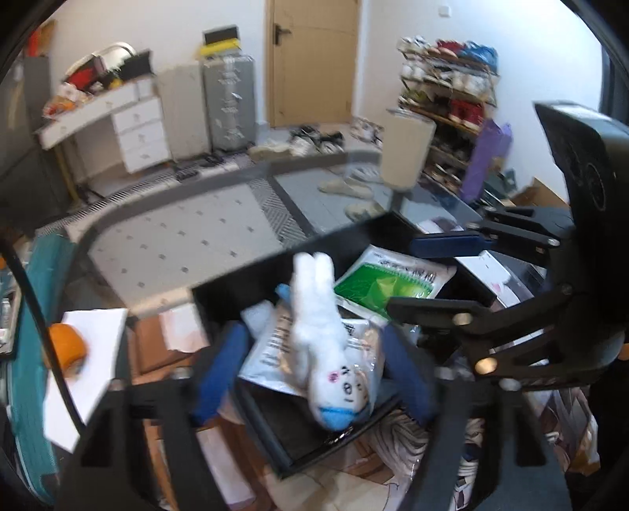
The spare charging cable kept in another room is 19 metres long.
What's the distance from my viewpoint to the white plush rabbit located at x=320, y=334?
12.1 cm

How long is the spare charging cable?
19 metres

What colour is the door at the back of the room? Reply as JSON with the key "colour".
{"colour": "light brown"}

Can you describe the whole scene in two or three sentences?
A robot gripper with blue-padded jaws is positioned over a black container holding a white plush toy and some plastic packets, set on a cluttered glass table. Behind it is a room with a tiled floor, a closed door, suitcases, a white desk with drawers and a rack full of shoes.

